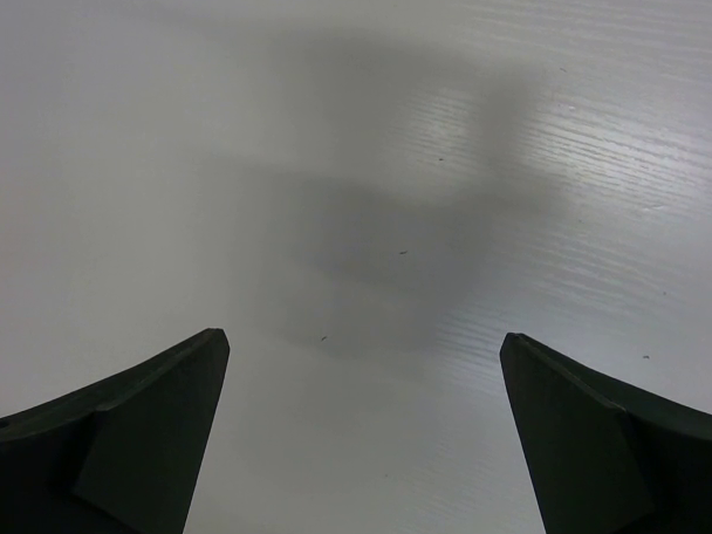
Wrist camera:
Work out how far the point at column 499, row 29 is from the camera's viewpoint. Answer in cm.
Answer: 19.1cm
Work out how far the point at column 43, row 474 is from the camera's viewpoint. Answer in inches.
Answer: 2.6in
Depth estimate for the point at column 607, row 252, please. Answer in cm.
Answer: 20.3cm
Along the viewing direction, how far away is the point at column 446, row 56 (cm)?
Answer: 20.0cm
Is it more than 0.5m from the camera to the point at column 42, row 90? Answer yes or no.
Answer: no
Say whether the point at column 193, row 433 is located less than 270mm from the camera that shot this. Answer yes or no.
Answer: yes
